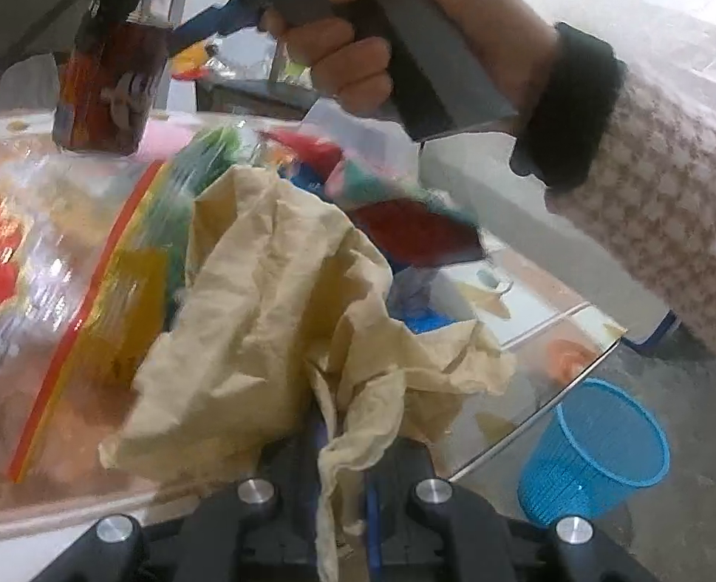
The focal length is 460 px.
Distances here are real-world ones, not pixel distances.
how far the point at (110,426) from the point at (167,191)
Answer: 3.9 inches
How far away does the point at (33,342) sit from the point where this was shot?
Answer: 4.4 inches
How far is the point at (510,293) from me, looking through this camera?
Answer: 14.3 inches
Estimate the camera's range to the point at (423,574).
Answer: 2.6 inches
